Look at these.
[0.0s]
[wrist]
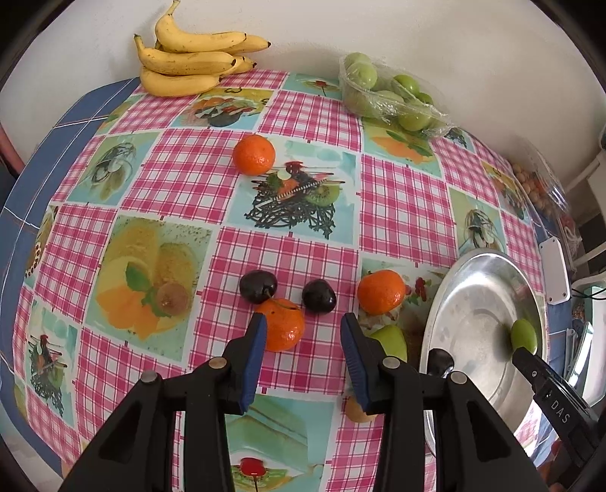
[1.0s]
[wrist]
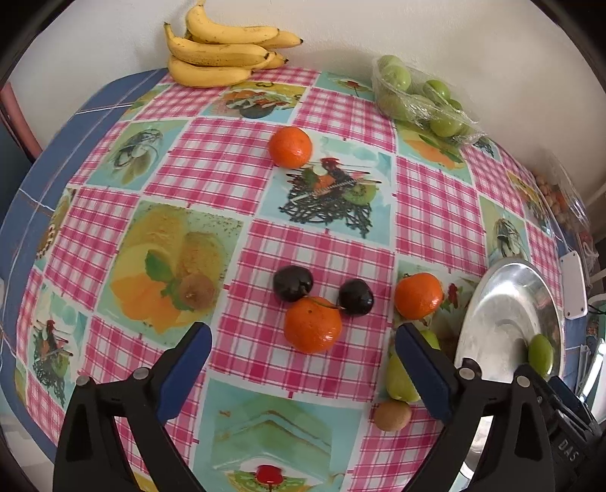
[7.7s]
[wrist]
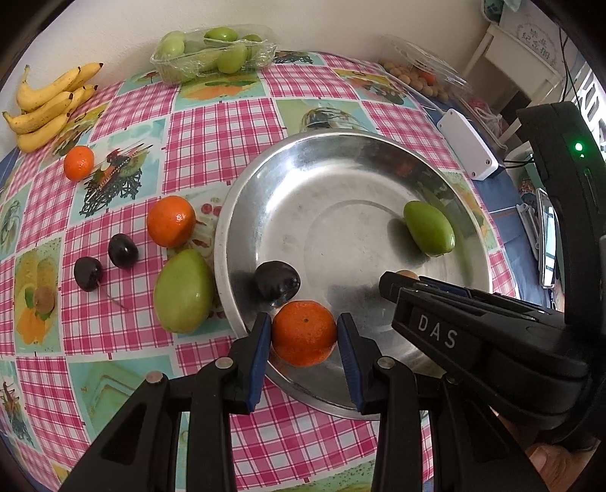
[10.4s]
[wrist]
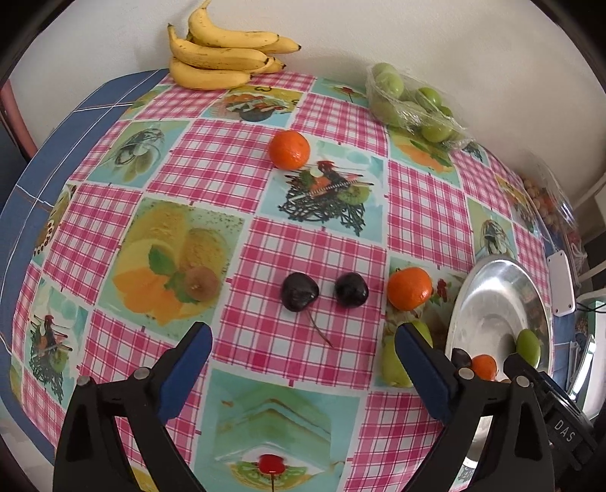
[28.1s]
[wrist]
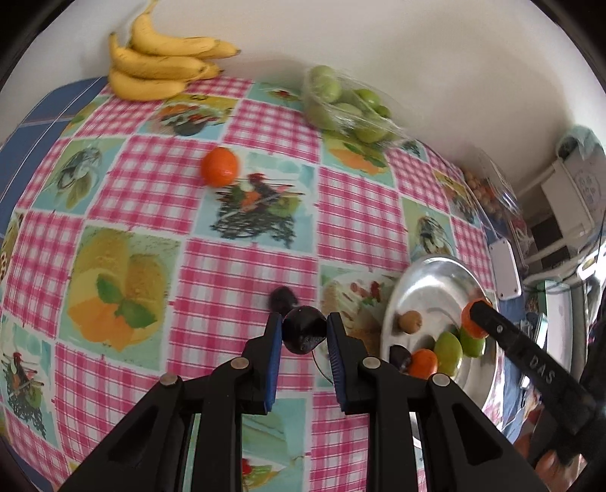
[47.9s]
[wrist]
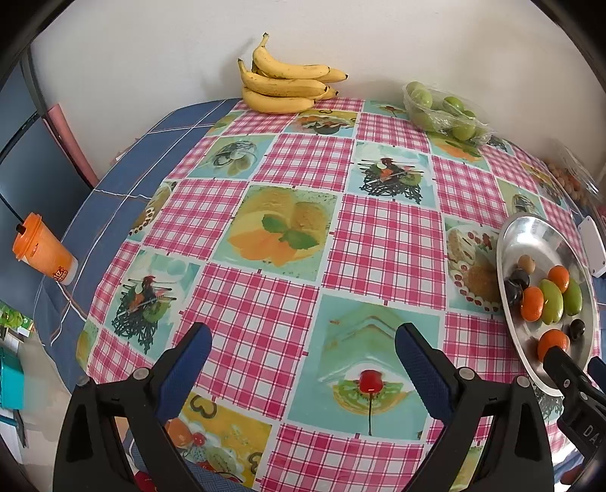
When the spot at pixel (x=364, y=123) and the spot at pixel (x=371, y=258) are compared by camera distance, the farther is the spot at pixel (x=364, y=123).
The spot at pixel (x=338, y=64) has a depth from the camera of 0.364 meters.
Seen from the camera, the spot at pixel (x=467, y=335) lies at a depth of 0.170 meters.
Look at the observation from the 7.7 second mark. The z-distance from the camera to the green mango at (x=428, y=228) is 0.173 meters.
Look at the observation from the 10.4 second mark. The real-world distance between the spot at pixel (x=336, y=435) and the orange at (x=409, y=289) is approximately 0.125 meters.
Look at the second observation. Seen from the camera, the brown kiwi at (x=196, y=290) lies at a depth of 0.141 meters.
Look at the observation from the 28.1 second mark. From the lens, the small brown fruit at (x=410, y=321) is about 0.213 meters away.
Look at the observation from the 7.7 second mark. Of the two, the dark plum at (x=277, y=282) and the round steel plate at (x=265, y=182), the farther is the round steel plate.
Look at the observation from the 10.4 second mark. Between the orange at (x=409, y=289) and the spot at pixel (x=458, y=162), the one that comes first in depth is the orange at (x=409, y=289).
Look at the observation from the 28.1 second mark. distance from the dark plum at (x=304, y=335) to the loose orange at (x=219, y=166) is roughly 0.165 meters
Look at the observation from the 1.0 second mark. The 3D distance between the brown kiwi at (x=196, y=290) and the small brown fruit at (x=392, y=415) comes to 0.156 meters.
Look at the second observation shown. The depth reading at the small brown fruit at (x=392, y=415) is 0.122 meters.
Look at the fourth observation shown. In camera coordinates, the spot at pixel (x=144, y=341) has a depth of 0.145 meters.
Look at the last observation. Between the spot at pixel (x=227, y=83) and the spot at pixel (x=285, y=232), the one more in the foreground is the spot at pixel (x=285, y=232).
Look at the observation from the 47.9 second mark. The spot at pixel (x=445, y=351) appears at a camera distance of 0.167 meters.
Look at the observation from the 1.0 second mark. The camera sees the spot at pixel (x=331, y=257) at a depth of 0.182 meters.
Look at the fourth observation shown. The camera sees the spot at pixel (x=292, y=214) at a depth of 0.204 meters.
